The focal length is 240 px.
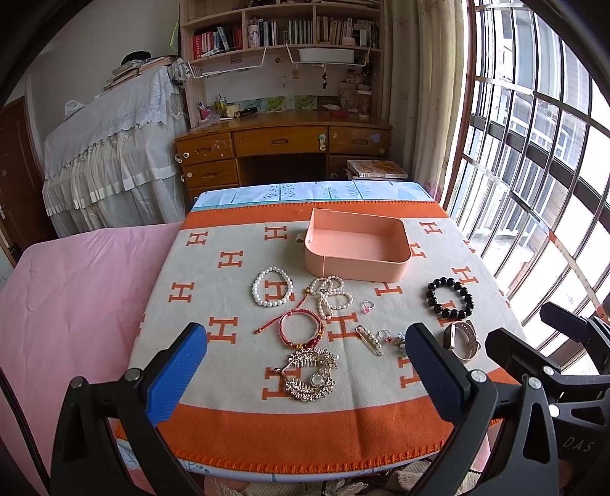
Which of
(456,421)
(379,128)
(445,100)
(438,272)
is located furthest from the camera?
(379,128)

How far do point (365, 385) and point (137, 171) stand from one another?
4.788 ft

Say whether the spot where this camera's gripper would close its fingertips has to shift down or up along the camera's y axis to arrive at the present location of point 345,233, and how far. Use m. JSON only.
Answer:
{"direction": "up", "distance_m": 0.085}

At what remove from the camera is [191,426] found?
0.209 m

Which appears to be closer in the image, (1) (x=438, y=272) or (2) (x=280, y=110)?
(1) (x=438, y=272)

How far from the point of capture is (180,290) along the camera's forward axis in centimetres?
36.8

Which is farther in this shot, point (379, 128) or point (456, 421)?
point (379, 128)

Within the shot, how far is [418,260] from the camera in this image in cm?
40.5

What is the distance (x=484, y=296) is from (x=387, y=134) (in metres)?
1.033

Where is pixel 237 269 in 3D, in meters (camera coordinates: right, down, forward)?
(-0.116, 0.019, 0.401)

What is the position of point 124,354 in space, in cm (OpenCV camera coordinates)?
(-40.8, 21.8, 38.5)

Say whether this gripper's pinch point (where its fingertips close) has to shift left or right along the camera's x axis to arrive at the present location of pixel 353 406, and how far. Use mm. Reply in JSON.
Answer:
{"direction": "right", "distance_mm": 60}

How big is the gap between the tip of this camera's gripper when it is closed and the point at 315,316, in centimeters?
20.0

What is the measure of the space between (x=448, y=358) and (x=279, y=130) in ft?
3.980

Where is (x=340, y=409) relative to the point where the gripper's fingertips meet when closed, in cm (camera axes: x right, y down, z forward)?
(4.3, 14.1, 10.1)

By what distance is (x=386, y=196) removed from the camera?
582 millimetres

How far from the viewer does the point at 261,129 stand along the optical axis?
1051mm

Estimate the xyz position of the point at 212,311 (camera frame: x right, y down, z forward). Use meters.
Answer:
(-0.140, 0.082, 0.338)

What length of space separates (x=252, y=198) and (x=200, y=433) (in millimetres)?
530

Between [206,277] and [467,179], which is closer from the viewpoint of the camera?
[206,277]

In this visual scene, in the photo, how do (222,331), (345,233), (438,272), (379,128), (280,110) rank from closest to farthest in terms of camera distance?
1. (222,331)
2. (438,272)
3. (345,233)
4. (379,128)
5. (280,110)

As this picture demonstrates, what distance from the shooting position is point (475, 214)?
0.878 m

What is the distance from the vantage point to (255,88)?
1.286 meters

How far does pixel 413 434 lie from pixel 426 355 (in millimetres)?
213

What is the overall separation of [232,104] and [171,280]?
1.506 m

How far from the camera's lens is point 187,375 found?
3.35 inches

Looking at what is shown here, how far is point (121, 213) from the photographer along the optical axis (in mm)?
1177
